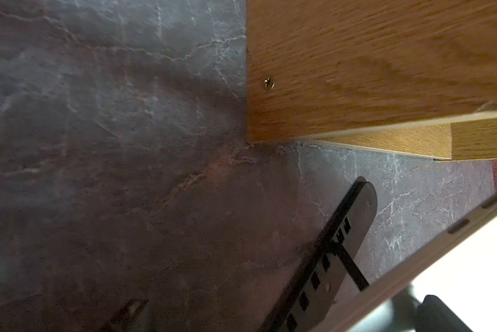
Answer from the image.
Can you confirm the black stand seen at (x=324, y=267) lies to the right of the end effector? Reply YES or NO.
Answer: YES
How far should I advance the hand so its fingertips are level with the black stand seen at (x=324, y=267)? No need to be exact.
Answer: 8 cm
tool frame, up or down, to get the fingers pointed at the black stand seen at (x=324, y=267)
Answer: down
